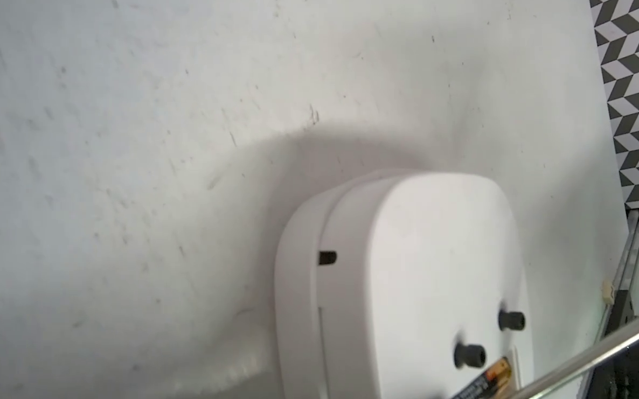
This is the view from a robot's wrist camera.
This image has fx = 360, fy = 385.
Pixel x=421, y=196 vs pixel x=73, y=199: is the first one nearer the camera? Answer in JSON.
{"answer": false}

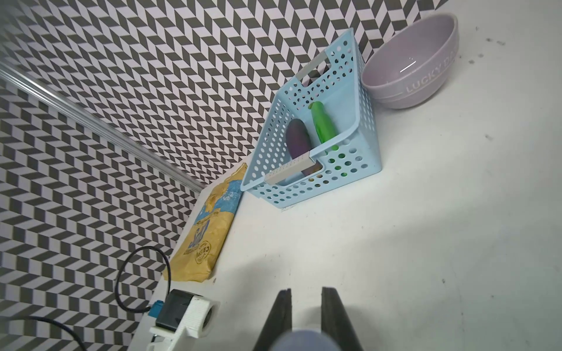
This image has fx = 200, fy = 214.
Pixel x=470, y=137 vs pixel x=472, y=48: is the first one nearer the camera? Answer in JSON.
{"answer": true}

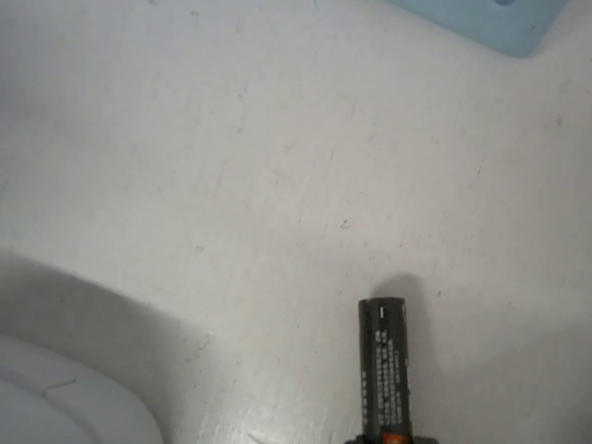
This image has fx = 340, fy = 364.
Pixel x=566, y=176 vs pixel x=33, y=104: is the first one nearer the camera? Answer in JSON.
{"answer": true}

